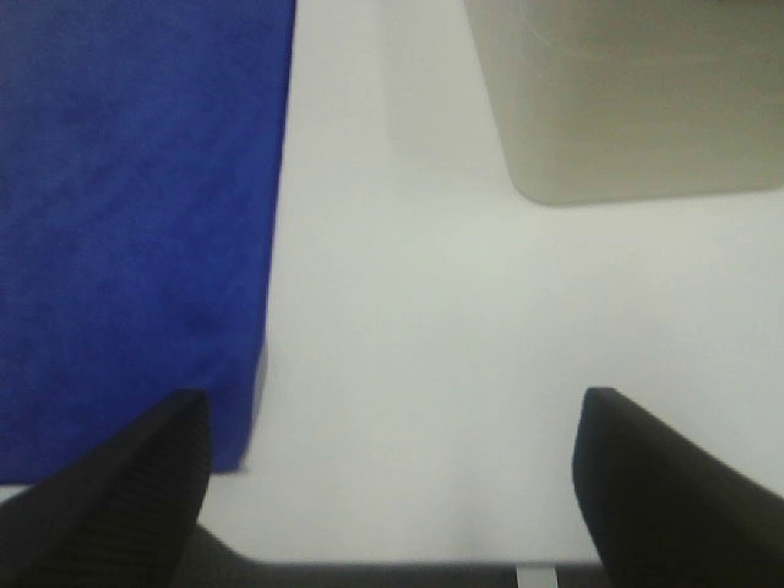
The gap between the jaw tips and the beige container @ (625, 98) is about 30 centimetres.
